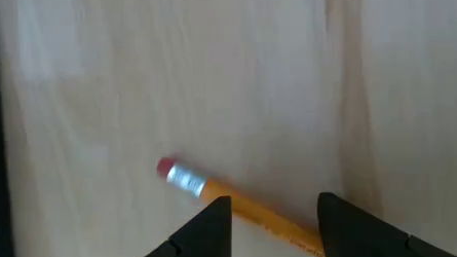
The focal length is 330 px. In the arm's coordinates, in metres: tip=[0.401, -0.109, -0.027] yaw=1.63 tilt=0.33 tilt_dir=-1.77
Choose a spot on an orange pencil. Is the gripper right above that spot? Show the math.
Orange pencil: at (245, 207)
Where the gripper would land: (273, 206)
Offset right in the picture: about -0.003 m
Offset up in the picture: about 0.008 m
Picture right, in the arm's axes = (cos(yaw), sin(yaw)) = (cos(1.63), sin(1.63)) = (-0.059, 0.998)
Picture up, in the arm's axes = (-sin(yaw), cos(yaw)) = (-0.998, -0.059)
Move = offset right * picture right + offset up * picture up = -0.003 * (-0.059, 0.998) + 0.008 * (-0.998, -0.059) = (-0.008, -0.003) m
Target = tip + move = (0.401, -0.109) + (-0.008, -0.003) = (0.393, -0.112) m
Length of the move = sqrt((-0.008)^2 + (-0.003)^2) = 0.009 m
Lined up (within 0.02 m)? 0.009 < 0.02, so yes
